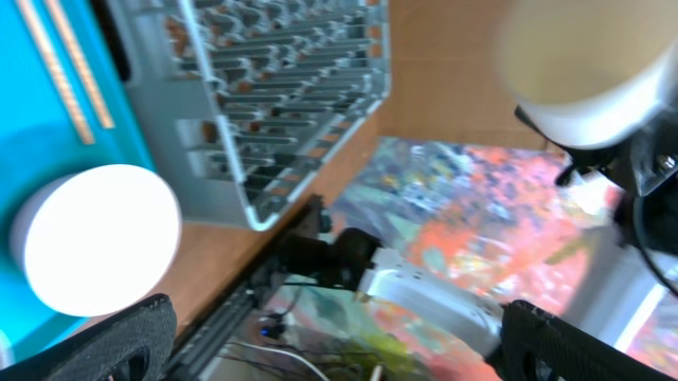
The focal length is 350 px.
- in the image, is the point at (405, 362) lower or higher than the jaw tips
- The point at (405, 362) is lower in the image.
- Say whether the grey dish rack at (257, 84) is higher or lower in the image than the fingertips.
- The grey dish rack at (257, 84) is higher in the image.
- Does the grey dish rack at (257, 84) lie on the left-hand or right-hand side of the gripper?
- Left, that's it.
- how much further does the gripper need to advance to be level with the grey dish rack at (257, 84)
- Approximately 40.6 centimeters.
